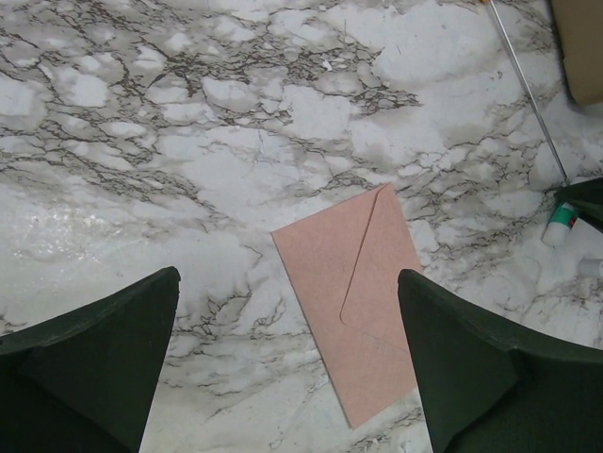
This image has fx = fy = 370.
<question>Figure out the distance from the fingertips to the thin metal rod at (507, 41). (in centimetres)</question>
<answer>36.2 centimetres.</answer>
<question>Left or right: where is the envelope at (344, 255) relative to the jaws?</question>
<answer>Right.</answer>
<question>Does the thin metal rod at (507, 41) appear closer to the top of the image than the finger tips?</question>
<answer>Yes.</answer>
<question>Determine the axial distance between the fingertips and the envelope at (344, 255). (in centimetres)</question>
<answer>8.9 centimetres.</answer>
